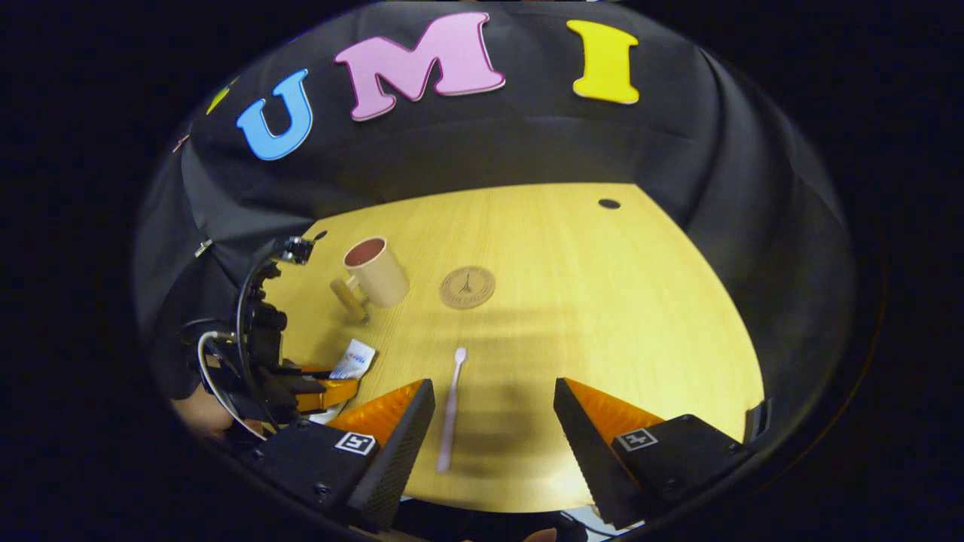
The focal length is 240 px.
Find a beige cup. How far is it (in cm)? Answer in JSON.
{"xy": [363, 268], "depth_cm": 30.8}
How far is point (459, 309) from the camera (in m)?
0.35
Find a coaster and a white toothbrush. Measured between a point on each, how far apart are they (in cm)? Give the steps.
Coaster: pixel (467, 288), depth ≈ 37.5 cm
White toothbrush: pixel (449, 424), depth ≈ 21.7 cm
Offset across the image ≈ 16.1 cm
Depth offset = 37.5 − 21.7 = 15.8 cm
Distance = √(offset across the image² + depth offset²) = √(16.1² + 15.8²) = 22.6 cm
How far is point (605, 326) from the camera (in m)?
0.28
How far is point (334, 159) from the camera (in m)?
0.52
